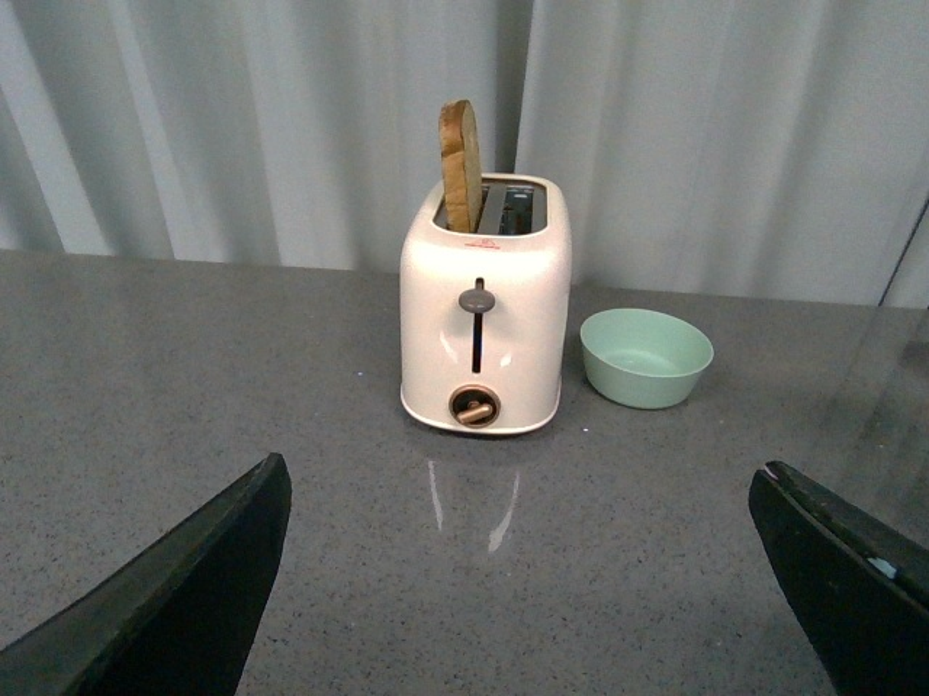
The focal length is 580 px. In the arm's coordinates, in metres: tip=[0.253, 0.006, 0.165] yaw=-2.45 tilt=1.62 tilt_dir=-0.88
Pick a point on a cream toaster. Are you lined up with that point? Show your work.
Cream toaster: pixel (485, 293)
Where the gripper would land, going straight down: below the image
Error right in the image ≈ 0.007 m
Error up in the image ≈ 0.278 m
Image right, in the arm's axes = (cos(yaw), sin(yaw)) = (cos(-2.45), sin(-2.45)) = (-0.770, -0.638)
Image up, in the arm's axes = (-sin(yaw), cos(yaw)) = (0.638, -0.770)
Move = error right × image right + error up × image up = 0.007 × (-0.770, -0.638) + 0.278 × (0.638, -0.770) = (0.172, -0.219) m
New position = tip + move = (0.253, 0.006) + (0.172, -0.219) = (0.425, -0.213) m
Distance to move = √(0.172² + (-0.219)²) = 0.278 m
Lined up (within 0.02 m)? 0.278 ≥ 0.02, so no
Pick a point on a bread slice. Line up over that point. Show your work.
Bread slice: pixel (456, 119)
Where the gripper would land, going straight down: below the image
Error right in the image ≈ -0.016 m
Error up in the image ≈ 0.374 m
Image right, in the arm's axes = (cos(yaw), sin(yaw)) = (cos(-2.45), sin(-2.45)) = (-0.770, -0.638)
Image up, in the arm's axes = (-sin(yaw), cos(yaw)) = (0.638, -0.770)
Move = error right × image right + error up × image up = -0.016 × (-0.770, -0.638) + 0.374 × (0.638, -0.770) = (0.251, -0.278) m
New position = tip + move = (0.253, 0.006) + (0.251, -0.278) = (0.504, -0.272) m
Distance to move = √(0.251² + (-0.278)²) = 0.375 m
Lined up already (within 0.02 m)? 0.375 ≥ 0.02, so no
